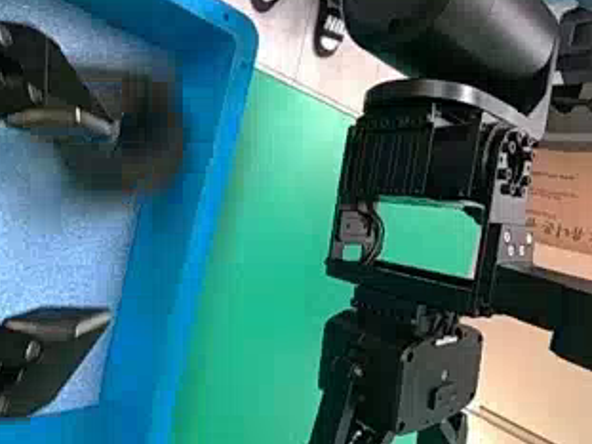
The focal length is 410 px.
From the camera, how far is the spot at <202, 423>, in centimetres? Roughly is fine.

The spot at <202, 423> sits about 48cm away.

Find which of the spot at <236, 147> and the spot at <187, 37> lies farther from the camera.

The spot at <236, 147>.

Find the blue bin. Give the pixel, then the depth in centimetres. If it isn't there, say "missing".

<197, 210>, 31cm

